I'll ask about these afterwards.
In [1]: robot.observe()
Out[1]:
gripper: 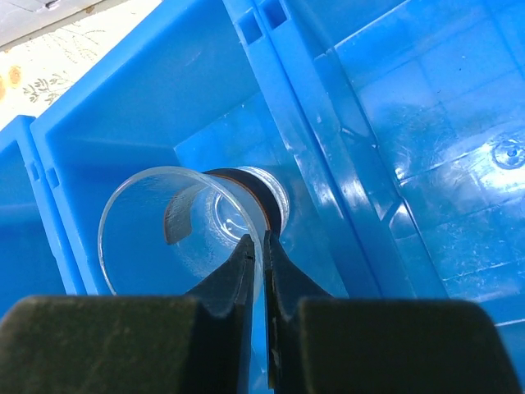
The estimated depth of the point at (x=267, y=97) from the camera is 12.5 centimetres.
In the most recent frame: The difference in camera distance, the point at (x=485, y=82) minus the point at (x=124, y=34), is -11.4 centimetres.
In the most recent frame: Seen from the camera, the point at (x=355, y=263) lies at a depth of 11.6 centimetres.
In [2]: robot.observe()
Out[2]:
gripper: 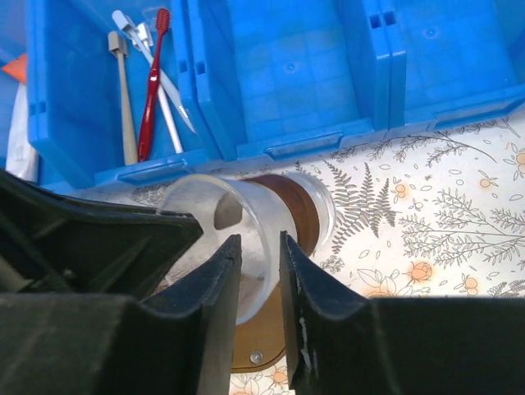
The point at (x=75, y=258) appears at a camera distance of 14.9 centimetres.
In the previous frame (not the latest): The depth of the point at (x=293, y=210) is 24.0 centimetres.
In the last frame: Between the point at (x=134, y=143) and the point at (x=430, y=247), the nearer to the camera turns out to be the point at (x=430, y=247).
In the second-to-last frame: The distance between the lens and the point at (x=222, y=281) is 9.0 centimetres.
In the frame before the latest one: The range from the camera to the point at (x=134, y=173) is 23.0 centimetres.
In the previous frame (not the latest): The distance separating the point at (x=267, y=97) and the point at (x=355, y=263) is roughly 7.1 centimetres.
